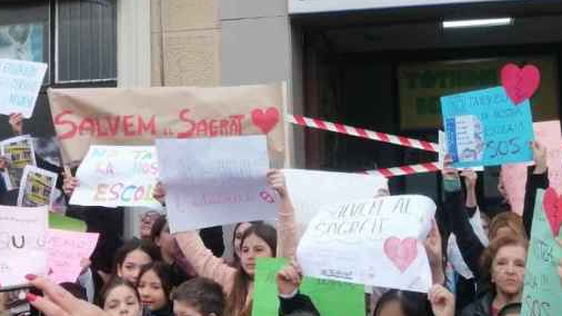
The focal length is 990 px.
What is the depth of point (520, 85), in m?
4.64
